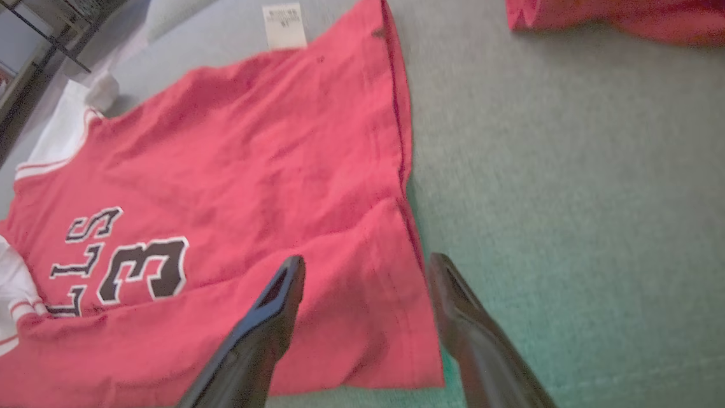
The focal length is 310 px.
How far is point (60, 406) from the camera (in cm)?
19.7
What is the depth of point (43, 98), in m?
1.949
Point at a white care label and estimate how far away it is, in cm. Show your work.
Location: (284, 26)
Edge pixels: (265, 29), (303, 23)
Size in pixels = √((303 - 265)² + (29 - 23)²) = 38 px
True size ≈ 2.7 cm
Depth = focal length · true size / size in pixels = 310 · 2.7 / 38 = 22.0 cm
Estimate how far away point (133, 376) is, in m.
0.172
